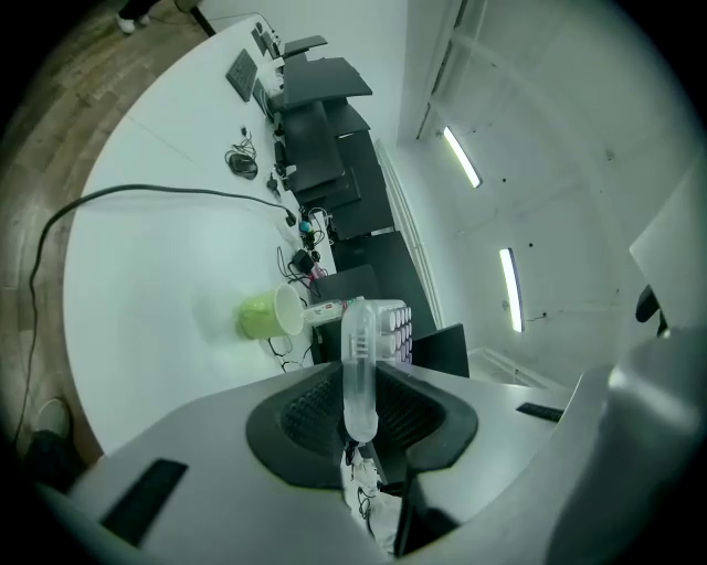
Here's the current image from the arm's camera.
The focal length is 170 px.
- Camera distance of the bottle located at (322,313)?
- The depth is 44.4 centimetres.
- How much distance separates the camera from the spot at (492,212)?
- Estimated at 230.6 centimetres.
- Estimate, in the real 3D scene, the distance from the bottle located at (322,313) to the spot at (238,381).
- Estimated: 26.3 centimetres.
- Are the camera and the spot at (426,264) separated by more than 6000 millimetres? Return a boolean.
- False
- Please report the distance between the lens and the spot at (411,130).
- The spot at (411,130) sits about 308.1 centimetres away.
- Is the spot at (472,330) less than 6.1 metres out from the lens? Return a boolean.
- True
